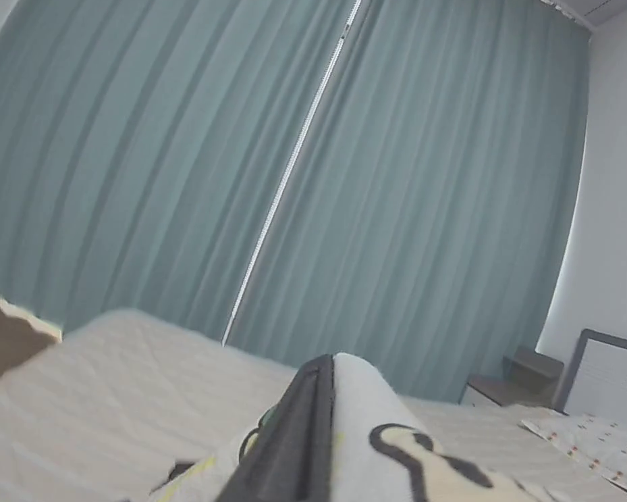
What is the Euclidean distance between the spot at (371,281) and the spot at (189,103)? (Unit: feet)
Answer: 3.8
Camera-to-spot at (85,92) range? (Unit: feet)
Answer: 4.4
What's the depth of the spot at (371,281) in this frame? (Unit: feet)
Answer: 5.2
Range to the spot at (442,357)? (Unit: feet)
Answer: 5.6
Which is the more distant of the spot at (189,103) and the spot at (438,427)?
Answer: spot at (189,103)
Tell me the distance from the camera to the spot at (183,30). (Unit: feet)
Answer: 4.5
Please report the distance between the lens and the spot at (441,108). (Unit: feet)
Answer: 5.2
Please determine how far apart the spot at (442,357) and the spot at (183,30) are. (Unit: feet)
Answer: 6.7
